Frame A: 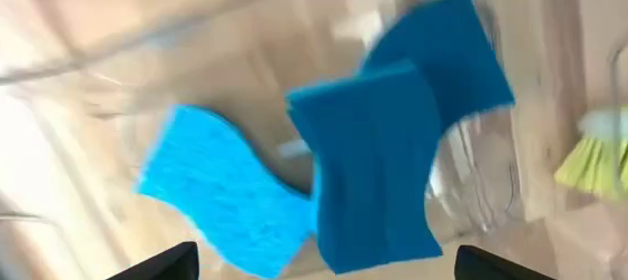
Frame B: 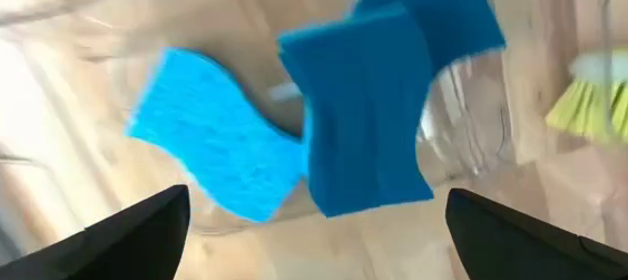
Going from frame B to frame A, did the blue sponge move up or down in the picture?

down

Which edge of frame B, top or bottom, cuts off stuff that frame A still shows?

top

